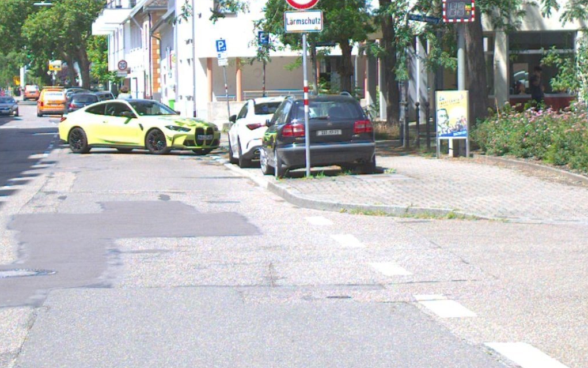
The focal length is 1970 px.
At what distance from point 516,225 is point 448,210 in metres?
1.62

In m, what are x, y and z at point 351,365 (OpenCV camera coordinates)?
(0.32, 0.99, 10.91)

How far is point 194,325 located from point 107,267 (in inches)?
162

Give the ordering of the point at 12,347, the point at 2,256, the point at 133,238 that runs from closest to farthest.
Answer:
the point at 12,347
the point at 2,256
the point at 133,238

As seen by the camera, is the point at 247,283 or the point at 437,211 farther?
the point at 437,211

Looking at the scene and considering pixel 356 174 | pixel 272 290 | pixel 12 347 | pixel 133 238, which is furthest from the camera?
pixel 356 174

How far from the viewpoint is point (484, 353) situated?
11433 mm

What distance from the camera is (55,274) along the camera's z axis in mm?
16590

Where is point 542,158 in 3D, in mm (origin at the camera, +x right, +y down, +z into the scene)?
(4266, -433, 33935)

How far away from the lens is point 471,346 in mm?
11866

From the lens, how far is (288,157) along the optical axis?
35759 mm

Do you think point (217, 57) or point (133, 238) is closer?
point (133, 238)

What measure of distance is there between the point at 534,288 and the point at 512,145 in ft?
71.0

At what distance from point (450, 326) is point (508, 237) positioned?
24.2ft

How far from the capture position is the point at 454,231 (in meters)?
21.2

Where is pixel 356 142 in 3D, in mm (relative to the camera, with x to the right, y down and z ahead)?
(1052, -682, 32988)

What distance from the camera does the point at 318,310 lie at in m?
14.0

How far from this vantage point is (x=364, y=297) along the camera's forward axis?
14959 millimetres

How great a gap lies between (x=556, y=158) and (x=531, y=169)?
2.30 meters

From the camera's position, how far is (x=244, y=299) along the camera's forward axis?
14.7 metres

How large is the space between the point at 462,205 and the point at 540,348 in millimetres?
12333

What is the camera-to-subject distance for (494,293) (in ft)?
48.9
